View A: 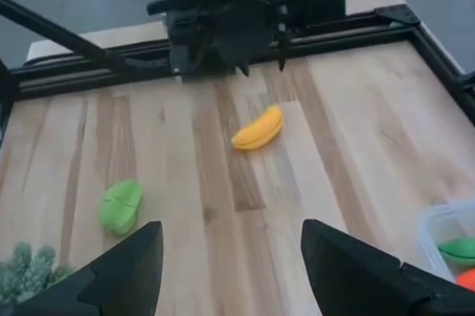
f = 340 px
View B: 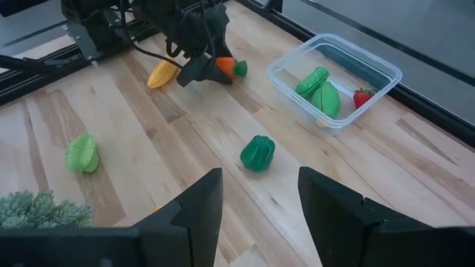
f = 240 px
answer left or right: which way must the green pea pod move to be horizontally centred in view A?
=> Left
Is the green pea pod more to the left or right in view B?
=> Right
